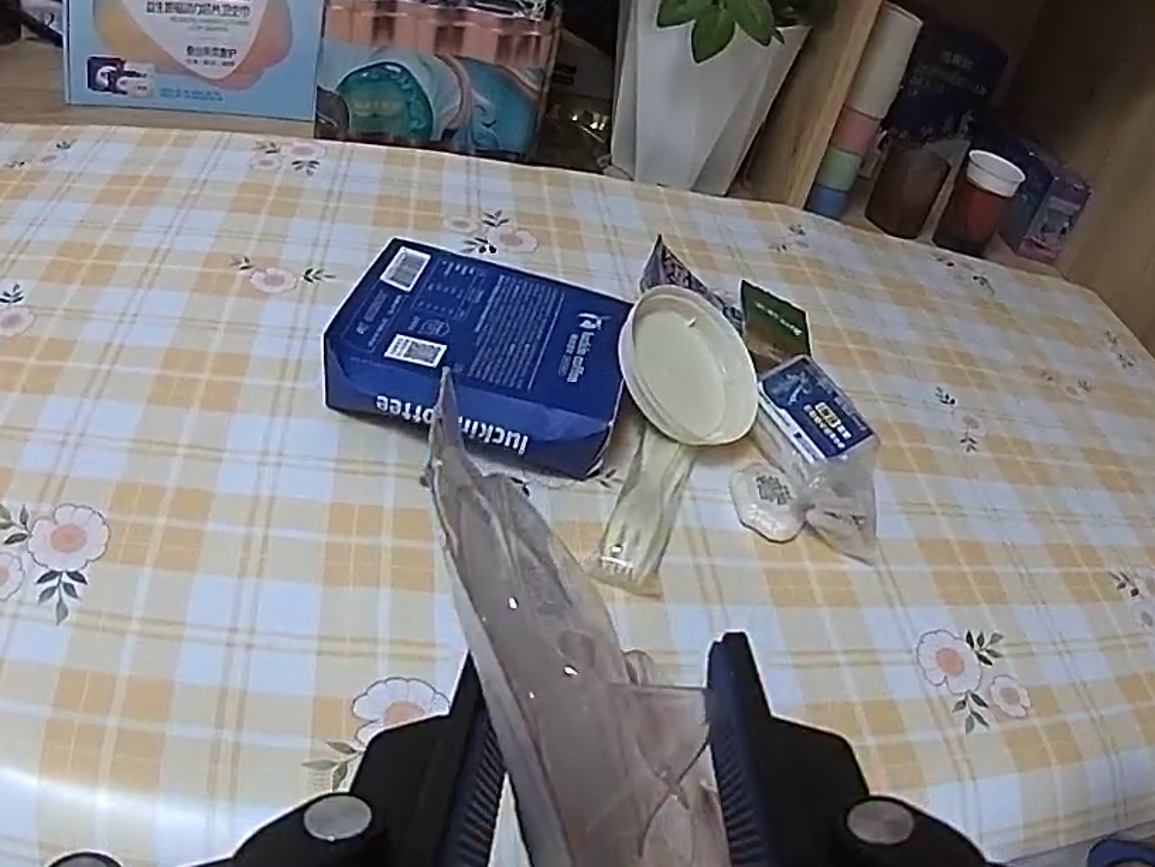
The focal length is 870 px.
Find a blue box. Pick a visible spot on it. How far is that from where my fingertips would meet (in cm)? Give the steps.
Where the fingertips would meet: pixel (601, 659), depth ~ 13.1 cm
Blue box: pixel (526, 344), depth ~ 45.4 cm
Forward = object depth - fingertip depth = 45.4 - 13.1 = 32.3 cm
Right of the fingertips ~ -4.0 cm
Down from the fingertips ~ -8.1 cm
Total distance = sqrt(forward**2 + right**2 + down**2) = sqrt(32.3**2 + (-4.0)**2 + (-8.1)**2) = 33.5 cm
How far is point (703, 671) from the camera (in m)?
0.37
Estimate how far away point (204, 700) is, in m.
0.30
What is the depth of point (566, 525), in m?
0.42
